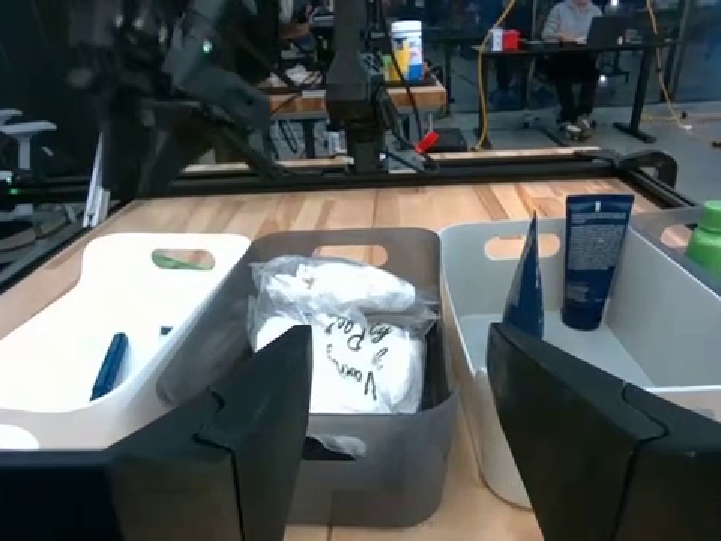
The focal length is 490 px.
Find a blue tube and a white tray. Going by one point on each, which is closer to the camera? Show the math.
Blue tube: at (598, 212), depth ≈ 33.8 cm
White tray: at (675, 343), depth ≈ 29.7 cm
Compare the depths: 29.7 < 33.8
Closer to the camera: white tray
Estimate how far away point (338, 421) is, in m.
0.198
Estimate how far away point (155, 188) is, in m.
0.399
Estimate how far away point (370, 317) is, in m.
0.294
